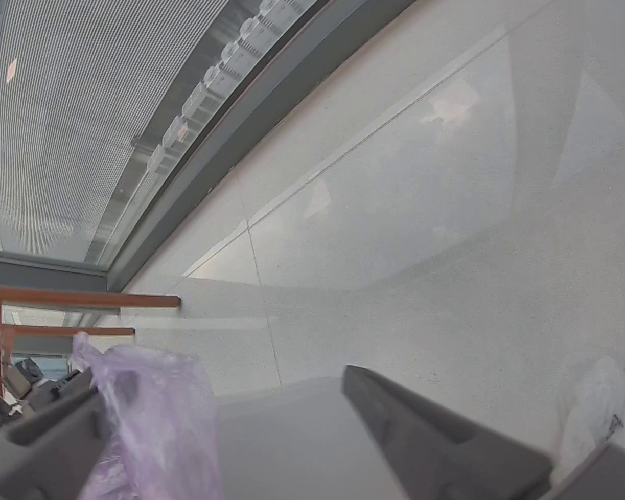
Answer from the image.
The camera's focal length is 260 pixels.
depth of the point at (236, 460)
360 mm
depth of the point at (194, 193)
500 mm
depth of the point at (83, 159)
413 mm
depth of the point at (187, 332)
497 mm
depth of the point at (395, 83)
296 mm
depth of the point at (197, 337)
473 mm
